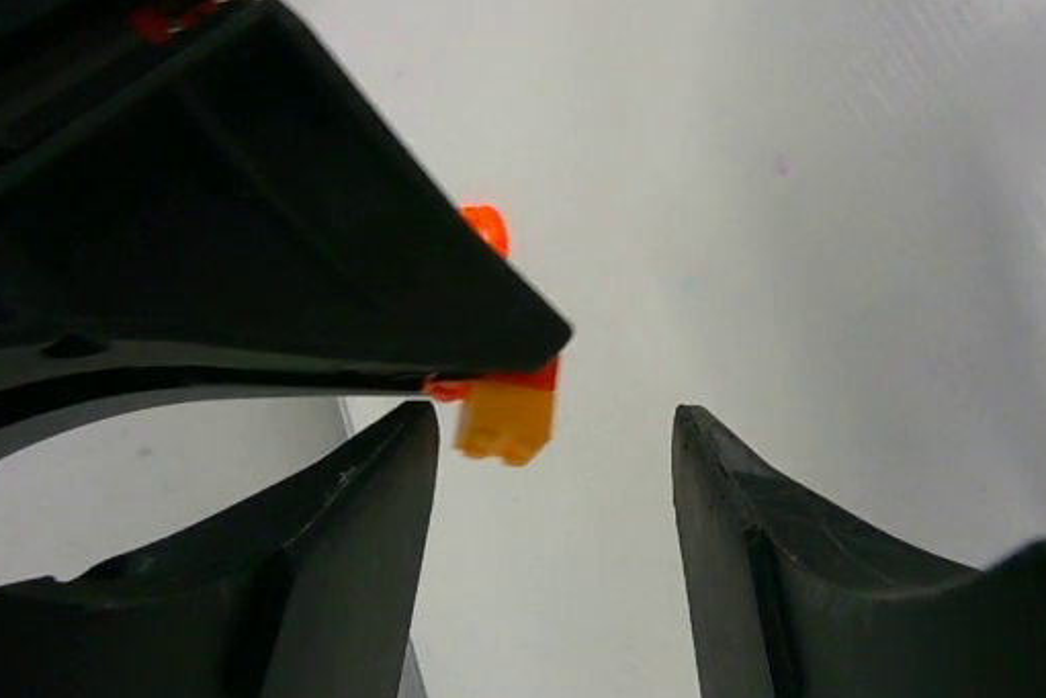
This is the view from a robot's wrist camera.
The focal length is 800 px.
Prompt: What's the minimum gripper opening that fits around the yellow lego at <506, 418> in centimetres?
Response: 1.7

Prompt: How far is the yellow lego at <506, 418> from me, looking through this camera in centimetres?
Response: 15.3

